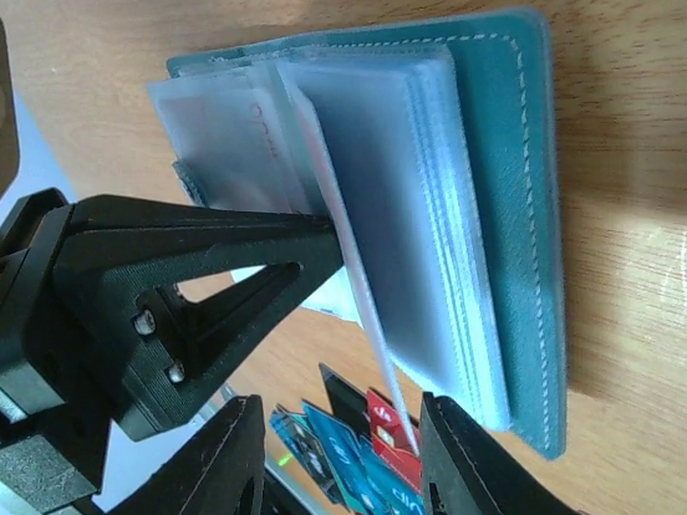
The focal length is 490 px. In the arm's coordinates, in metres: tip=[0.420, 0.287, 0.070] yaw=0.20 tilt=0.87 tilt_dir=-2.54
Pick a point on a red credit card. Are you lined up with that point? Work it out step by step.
Red credit card: at (387, 436)
Spot straight below the gripper: (450, 326)
Error right in the picture ≈ -0.030 m
Error up in the picture ≈ -0.133 m
Picture right, in the arm's axes = (cos(yaw), sin(yaw)) = (cos(0.20), sin(0.20)) = (0.980, 0.199)
Picture up, in the arm's axes = (-sin(yaw), cos(yaw)) = (-0.199, 0.980)
Move = error right · picture right + error up · picture up = -0.030 · (0.980, 0.199) + (-0.133) · (-0.199, 0.980) = (-0.003, -0.136) m
Goal = tip + move = (0.420, 0.287) + (-0.003, -0.136) = (0.417, 0.151) m
Length of the move = √((-0.003)² + (-0.136)²) = 0.136 m
Lined up (within 0.02 m)? 0.136 ≥ 0.02, so no
